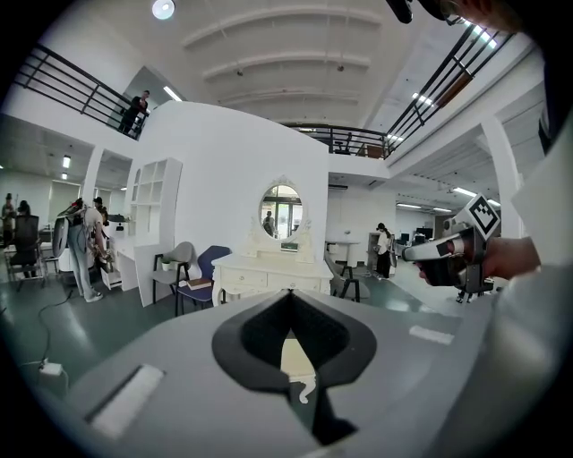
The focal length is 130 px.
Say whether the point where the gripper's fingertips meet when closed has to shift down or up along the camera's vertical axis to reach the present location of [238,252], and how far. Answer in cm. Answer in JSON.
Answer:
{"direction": "down", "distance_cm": 22.5}

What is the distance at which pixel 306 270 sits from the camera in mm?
1015

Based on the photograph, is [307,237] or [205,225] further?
[205,225]

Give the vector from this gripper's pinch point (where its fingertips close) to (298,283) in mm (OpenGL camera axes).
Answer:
(63, -352, -816)

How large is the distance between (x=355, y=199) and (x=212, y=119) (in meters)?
4.069

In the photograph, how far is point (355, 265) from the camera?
12.459ft

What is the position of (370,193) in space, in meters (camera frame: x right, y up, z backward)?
(2.621, 1.072, -3.892)

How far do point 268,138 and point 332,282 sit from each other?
1.740 m

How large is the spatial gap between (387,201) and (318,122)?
4335mm

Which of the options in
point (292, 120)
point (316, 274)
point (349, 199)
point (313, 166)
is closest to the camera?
point (316, 274)

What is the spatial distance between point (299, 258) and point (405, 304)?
204.9 centimetres

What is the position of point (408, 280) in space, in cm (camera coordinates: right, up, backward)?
(306.9, -137.5, -264.1)

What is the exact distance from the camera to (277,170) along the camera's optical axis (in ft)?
4.495

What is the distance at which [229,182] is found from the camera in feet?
4.714

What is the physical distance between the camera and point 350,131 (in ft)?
9.419

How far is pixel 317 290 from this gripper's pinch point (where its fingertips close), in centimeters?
92.8

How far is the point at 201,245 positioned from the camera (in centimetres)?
148.2

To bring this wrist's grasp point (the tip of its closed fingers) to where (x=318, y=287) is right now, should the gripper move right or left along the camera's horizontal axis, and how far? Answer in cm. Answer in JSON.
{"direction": "right", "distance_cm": 20.8}

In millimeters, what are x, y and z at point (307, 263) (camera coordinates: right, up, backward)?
(173, -335, -1201)

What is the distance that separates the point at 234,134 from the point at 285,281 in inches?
69.88

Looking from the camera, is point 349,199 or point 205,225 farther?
point 349,199

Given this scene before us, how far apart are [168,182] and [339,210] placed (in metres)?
4.031

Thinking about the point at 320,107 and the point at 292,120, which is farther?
the point at 292,120

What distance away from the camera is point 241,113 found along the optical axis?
1.446 m

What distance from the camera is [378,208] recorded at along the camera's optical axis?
3.875m

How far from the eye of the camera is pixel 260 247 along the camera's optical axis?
1.349 metres

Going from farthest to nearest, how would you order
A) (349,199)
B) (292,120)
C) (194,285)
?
(292,120)
(349,199)
(194,285)
